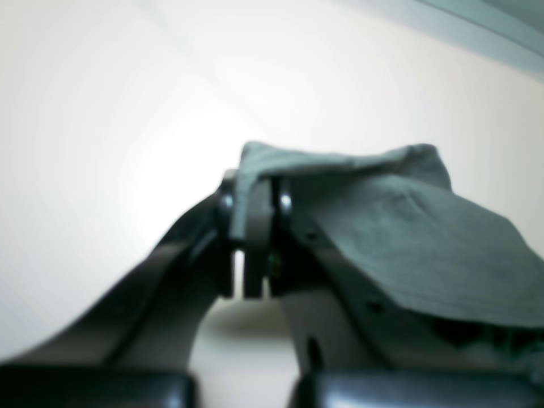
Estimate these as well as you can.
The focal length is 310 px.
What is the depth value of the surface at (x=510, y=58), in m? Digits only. 0.442
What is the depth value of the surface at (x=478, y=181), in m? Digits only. 0.341
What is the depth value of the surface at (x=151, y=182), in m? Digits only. 0.238
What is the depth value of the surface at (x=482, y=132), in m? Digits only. 0.369
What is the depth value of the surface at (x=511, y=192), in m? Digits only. 0.351
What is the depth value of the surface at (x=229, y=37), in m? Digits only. 0.312
